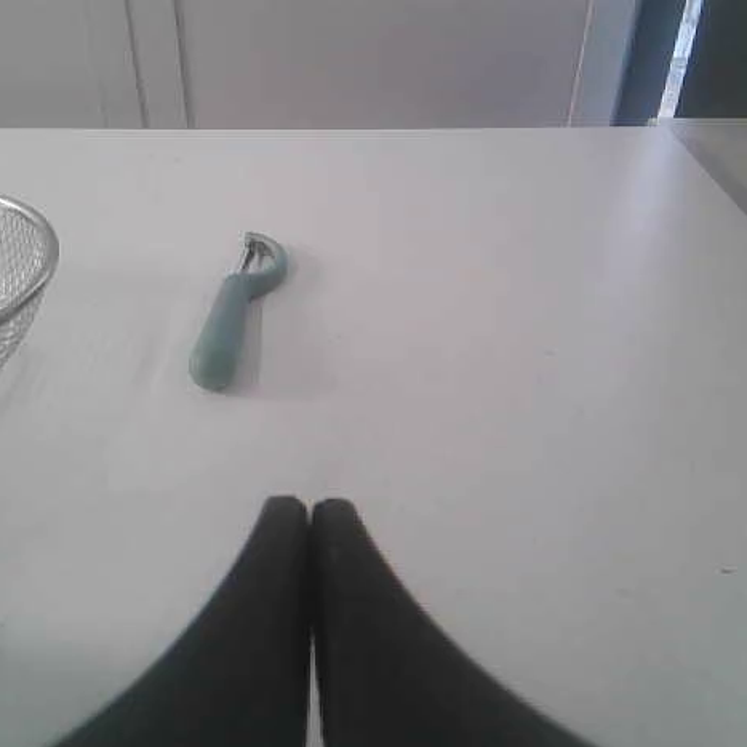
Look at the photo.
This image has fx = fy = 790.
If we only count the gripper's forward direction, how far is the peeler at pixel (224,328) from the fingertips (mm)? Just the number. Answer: 310
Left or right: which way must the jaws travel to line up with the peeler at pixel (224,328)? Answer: left
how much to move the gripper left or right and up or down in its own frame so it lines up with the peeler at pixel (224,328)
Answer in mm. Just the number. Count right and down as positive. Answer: (-40, 67)
